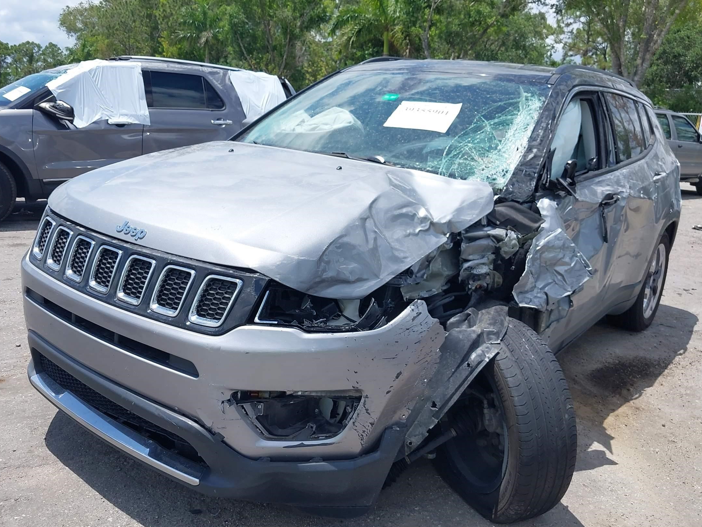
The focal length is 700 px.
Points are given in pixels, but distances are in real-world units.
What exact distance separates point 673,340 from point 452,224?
362 cm

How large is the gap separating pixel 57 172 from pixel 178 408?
614cm

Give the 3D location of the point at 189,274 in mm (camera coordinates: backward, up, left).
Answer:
(-2376, -37, 554)

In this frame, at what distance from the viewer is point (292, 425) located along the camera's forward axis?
2461 millimetres

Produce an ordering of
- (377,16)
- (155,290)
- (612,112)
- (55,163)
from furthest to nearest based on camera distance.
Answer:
1. (377,16)
2. (55,163)
3. (612,112)
4. (155,290)

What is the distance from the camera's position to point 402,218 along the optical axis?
274 cm

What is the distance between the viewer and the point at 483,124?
3585 millimetres

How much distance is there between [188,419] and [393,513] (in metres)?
1.04

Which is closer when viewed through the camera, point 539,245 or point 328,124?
point 539,245

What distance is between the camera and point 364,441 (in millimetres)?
2440

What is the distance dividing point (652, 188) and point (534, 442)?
279 cm

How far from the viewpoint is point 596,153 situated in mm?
4219

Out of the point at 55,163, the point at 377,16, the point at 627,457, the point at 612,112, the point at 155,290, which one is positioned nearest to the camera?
the point at 155,290

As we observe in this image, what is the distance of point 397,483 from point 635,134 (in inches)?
124

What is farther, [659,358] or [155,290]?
[659,358]

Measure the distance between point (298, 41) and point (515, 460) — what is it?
33.1 m

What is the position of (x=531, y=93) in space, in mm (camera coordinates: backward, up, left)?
(-3756, 907, -962)

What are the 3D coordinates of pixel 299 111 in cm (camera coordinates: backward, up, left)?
(-423, 92, 32)

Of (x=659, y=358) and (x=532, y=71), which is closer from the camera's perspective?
(x=532, y=71)

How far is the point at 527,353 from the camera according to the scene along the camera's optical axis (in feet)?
9.10

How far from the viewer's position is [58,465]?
3063 mm

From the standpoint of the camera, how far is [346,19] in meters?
27.1

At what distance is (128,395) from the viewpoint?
2489 mm
